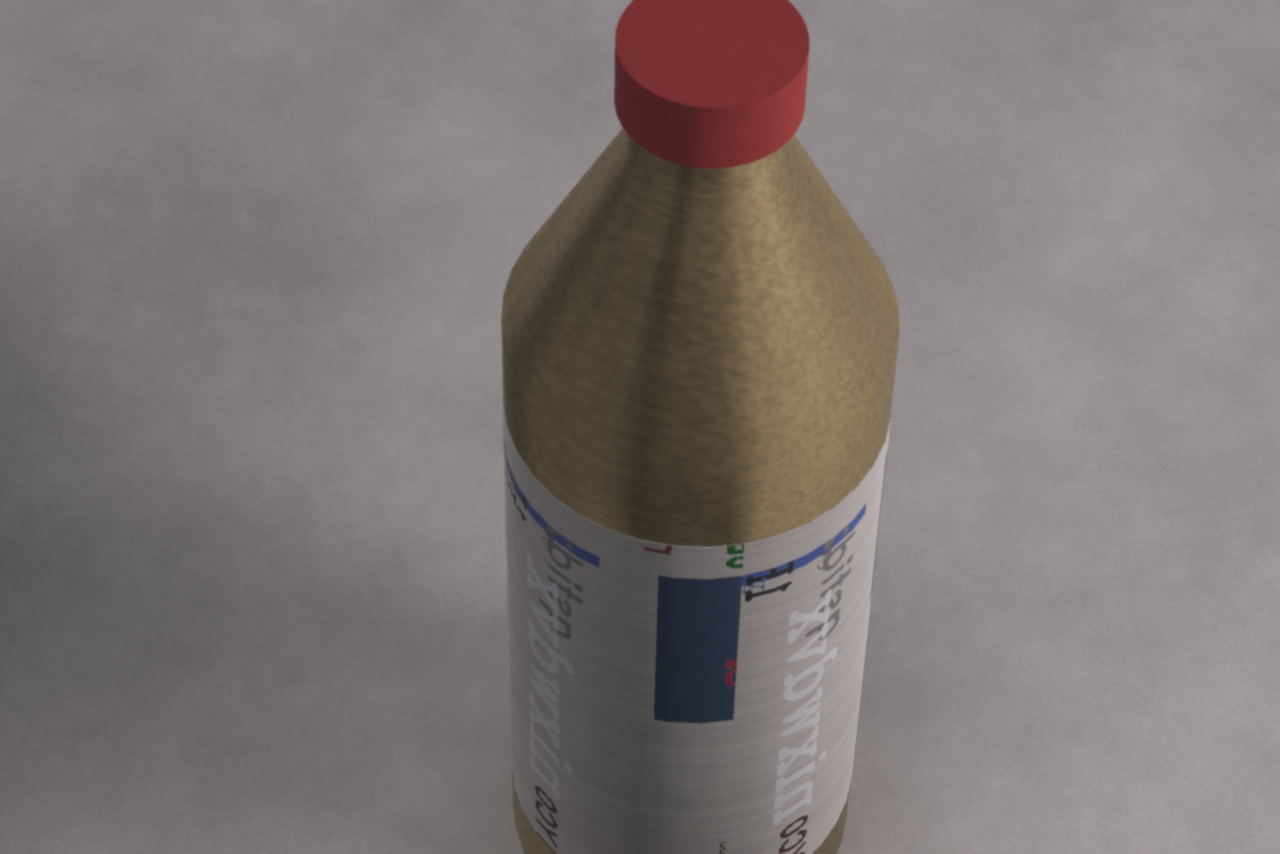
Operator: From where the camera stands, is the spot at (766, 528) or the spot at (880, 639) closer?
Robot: the spot at (766, 528)
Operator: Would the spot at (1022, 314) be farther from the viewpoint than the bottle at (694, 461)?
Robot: yep
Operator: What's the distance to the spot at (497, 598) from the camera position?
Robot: 715 mm
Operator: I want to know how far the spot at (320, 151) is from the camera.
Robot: 799 mm
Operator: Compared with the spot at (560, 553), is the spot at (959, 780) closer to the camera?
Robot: nope
